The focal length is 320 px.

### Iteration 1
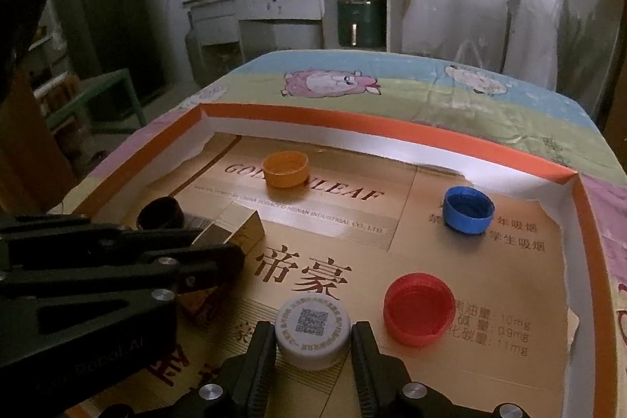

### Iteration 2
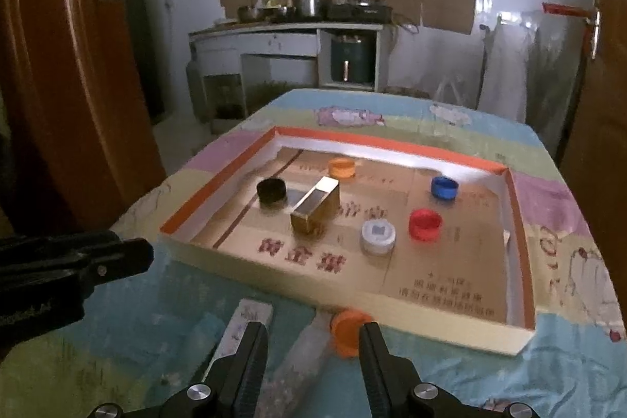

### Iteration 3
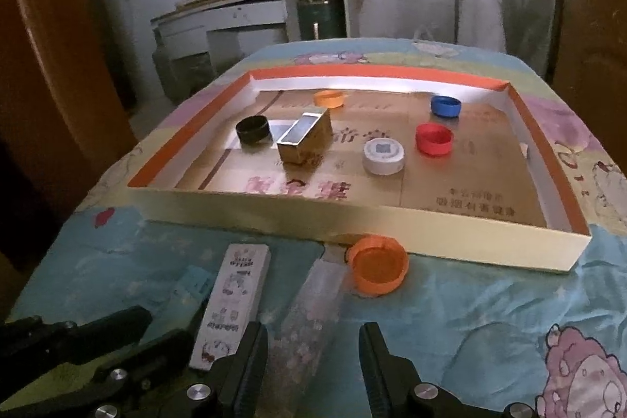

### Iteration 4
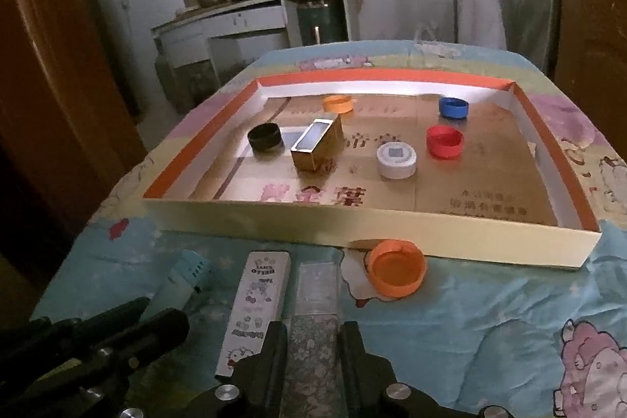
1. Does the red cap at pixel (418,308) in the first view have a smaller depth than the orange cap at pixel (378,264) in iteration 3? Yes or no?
yes
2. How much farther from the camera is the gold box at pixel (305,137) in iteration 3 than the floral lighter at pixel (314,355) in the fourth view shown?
11.2 cm
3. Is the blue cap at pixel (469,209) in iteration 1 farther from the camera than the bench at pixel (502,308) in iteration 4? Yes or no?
yes
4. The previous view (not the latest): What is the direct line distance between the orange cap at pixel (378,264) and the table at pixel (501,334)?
about 7.3 cm
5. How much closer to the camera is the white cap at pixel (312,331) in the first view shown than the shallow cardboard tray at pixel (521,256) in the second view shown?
10.6 cm
